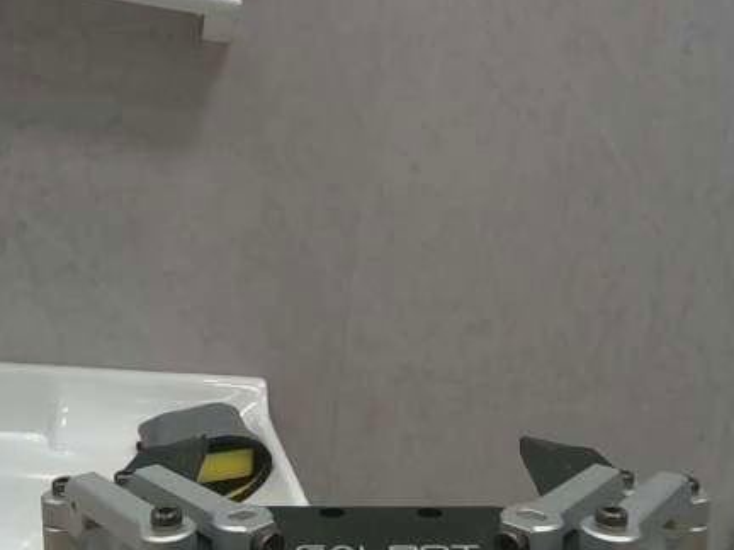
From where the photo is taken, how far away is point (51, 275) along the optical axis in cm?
68.7

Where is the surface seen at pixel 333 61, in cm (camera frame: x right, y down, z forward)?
(-3.8, -23.9, 75.0)

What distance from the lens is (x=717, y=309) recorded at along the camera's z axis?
3.018ft

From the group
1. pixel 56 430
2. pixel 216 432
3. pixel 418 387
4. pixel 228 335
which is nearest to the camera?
pixel 216 432

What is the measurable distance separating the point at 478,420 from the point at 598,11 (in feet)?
1.726

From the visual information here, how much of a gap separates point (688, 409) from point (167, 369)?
2.286 ft

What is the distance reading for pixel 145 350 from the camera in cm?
72.0

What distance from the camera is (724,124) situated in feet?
2.937

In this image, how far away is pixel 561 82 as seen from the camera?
0.827 metres

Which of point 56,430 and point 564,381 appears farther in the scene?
point 564,381

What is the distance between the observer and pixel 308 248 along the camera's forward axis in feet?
2.499

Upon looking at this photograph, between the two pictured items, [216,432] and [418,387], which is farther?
[418,387]

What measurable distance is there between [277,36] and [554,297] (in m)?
0.460

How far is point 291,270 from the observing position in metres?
0.758

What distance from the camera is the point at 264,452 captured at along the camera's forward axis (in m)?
0.572

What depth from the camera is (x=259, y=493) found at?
0.557 metres

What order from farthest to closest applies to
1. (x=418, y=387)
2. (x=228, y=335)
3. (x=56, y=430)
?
(x=418, y=387) > (x=228, y=335) > (x=56, y=430)

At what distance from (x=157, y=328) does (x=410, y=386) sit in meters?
0.308

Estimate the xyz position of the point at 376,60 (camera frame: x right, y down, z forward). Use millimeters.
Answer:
(9, -244, 763)

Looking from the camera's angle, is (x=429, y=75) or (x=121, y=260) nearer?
(x=121, y=260)

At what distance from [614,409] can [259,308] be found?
0.493 m

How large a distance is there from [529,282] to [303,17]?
1.359ft

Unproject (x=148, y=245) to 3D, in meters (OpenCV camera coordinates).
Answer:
(-0.238, -0.032, 0.712)
